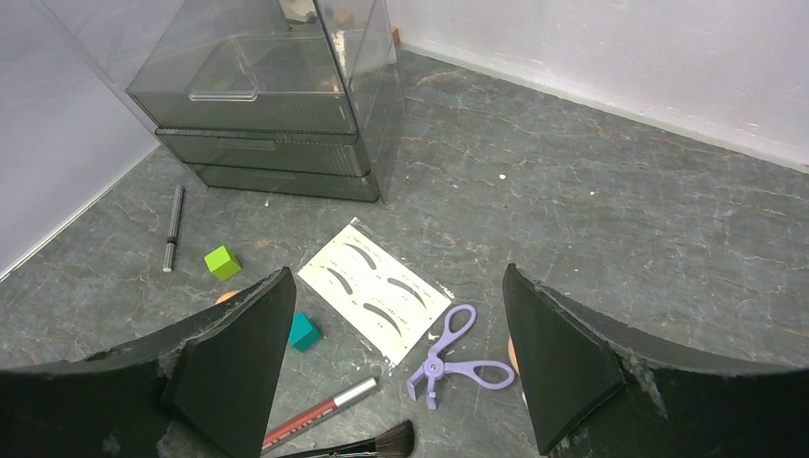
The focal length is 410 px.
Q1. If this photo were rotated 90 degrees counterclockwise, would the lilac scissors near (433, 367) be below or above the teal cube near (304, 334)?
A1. above

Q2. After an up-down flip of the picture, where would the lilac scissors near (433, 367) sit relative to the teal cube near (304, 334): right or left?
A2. right

